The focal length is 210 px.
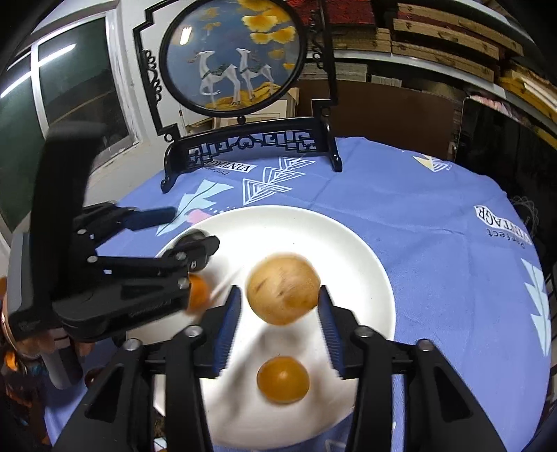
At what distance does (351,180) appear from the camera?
0.37 metres

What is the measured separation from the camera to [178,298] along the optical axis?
110 mm

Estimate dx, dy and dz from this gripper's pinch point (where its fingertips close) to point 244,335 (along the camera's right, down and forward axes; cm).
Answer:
(-3.4, 5.4, 5.1)

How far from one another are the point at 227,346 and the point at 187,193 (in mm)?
380

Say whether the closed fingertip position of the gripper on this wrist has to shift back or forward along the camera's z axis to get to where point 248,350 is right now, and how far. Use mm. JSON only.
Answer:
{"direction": "forward", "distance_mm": 40}

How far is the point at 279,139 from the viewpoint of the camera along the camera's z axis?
0.43 meters

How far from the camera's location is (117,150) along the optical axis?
0.98m

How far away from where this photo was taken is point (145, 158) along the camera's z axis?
1097mm

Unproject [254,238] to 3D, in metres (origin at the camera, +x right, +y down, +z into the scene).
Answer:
(-0.032, 0.002, 0.264)

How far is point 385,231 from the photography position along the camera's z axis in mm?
261

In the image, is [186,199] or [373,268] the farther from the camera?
[186,199]

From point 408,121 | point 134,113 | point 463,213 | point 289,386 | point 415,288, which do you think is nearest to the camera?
point 289,386

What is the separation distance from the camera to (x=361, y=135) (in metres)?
0.96

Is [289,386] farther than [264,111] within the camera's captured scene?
No

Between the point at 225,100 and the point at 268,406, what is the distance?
48.7cm

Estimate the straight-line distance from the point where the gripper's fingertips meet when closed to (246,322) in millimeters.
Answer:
81

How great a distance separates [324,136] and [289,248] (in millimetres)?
291

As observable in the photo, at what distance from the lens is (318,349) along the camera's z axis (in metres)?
0.16

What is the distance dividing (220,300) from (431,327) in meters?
0.22

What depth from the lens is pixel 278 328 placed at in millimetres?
183

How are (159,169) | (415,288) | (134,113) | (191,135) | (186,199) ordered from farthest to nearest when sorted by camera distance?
(159,169), (134,113), (191,135), (186,199), (415,288)

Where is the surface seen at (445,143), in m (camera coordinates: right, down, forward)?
(0.782, -0.440, 0.715)

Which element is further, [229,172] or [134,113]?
[134,113]

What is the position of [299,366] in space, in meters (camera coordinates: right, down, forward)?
(0.013, 0.090, 0.128)

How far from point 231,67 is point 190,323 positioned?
43.9cm

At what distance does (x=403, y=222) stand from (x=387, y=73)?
982mm

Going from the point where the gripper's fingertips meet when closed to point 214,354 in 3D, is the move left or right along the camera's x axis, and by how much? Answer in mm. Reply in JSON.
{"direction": "left", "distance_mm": 24}
